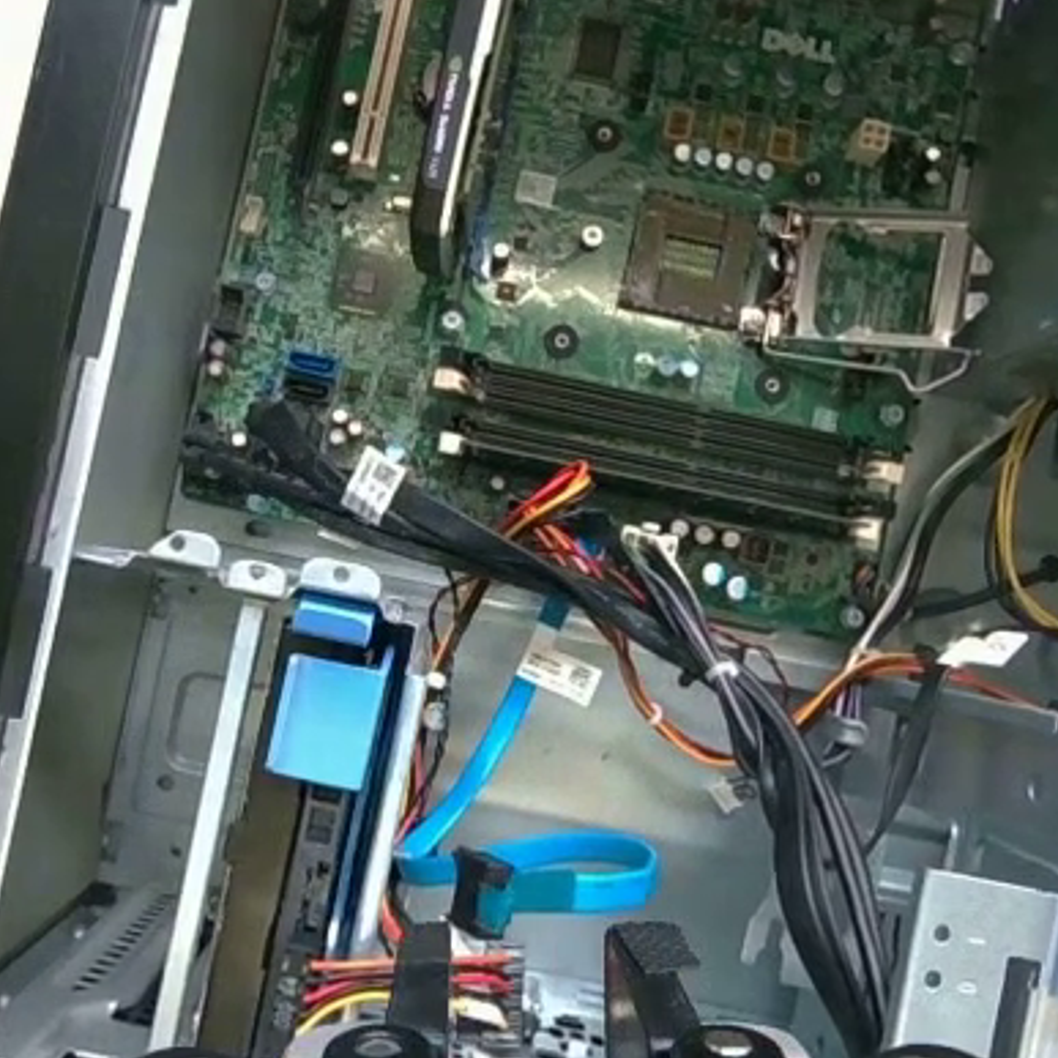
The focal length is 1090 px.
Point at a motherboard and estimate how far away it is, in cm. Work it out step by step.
Pixel: (608, 168)
Opposite edges: (251, 145), (957, 319)
Apparent size = √((957 − 251)² + (319 − 145)²) = 727 px
Physical size ≈ 24.6 cm
Distance from the camera = focal length × physical size / apparent size = 1090 × 24.6 / 727 = 36.9 cm
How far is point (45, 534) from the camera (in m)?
0.223
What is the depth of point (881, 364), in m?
0.368
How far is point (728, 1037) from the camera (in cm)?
11.5
